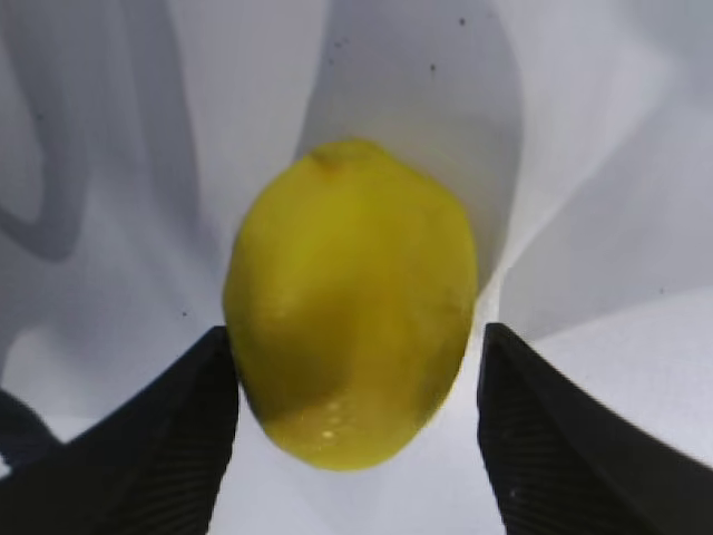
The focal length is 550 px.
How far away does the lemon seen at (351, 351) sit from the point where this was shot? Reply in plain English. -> The camera sees the lemon seen at (351, 351) at a depth of 10.2 cm.
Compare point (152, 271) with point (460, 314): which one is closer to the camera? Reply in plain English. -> Comparing how far point (152, 271) and point (460, 314) are from the camera, the nearer is point (460, 314).
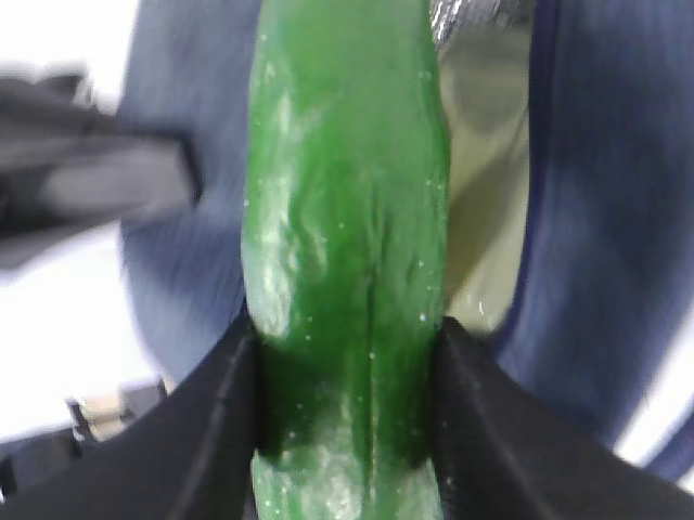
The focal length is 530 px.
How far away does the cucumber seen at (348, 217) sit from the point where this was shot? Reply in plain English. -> The camera sees the cucumber seen at (348, 217) at a depth of 9.0 cm.
